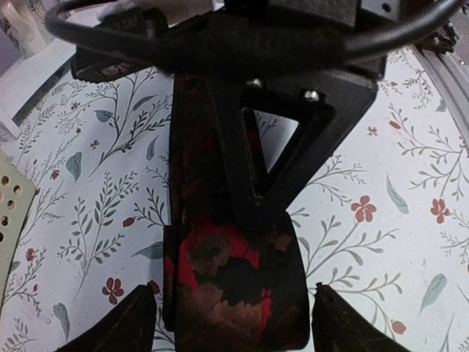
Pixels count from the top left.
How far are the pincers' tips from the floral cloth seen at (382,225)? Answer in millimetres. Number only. 105
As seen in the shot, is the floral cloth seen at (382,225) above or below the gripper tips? above
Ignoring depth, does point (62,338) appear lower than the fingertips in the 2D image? yes
